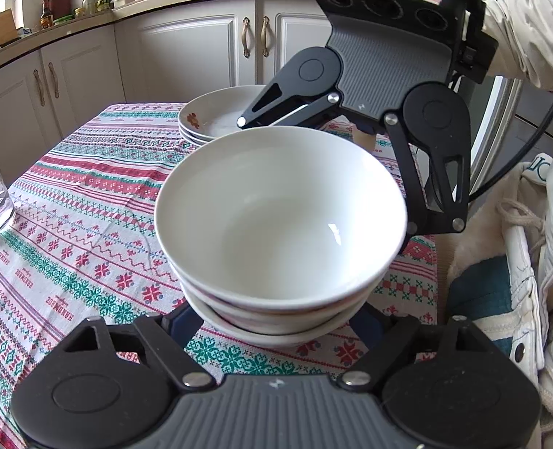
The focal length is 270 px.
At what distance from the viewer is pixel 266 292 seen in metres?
0.127

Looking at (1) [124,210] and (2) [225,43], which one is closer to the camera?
(1) [124,210]

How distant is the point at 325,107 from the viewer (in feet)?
0.518

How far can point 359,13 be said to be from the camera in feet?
0.382

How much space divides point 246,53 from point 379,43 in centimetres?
78.6

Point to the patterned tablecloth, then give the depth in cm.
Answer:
(79, 217), 23.7 cm

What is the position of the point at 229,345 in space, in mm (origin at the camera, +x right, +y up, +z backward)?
(-30, -75, -157)

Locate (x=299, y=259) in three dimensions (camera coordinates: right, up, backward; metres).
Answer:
(0.012, -0.018, -0.142)

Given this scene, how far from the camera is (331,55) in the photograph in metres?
0.153

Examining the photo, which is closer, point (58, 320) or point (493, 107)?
point (58, 320)

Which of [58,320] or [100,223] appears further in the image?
[100,223]

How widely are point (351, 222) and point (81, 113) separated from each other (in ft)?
3.682

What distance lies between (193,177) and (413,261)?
17.8 cm

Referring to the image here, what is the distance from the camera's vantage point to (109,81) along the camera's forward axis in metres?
0.868

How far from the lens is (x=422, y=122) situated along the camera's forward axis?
0.130m

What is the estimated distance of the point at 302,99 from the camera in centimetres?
16.9

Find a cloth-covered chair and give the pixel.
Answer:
[498, 282]

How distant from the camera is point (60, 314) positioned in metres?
0.157

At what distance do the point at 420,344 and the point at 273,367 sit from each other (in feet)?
0.315
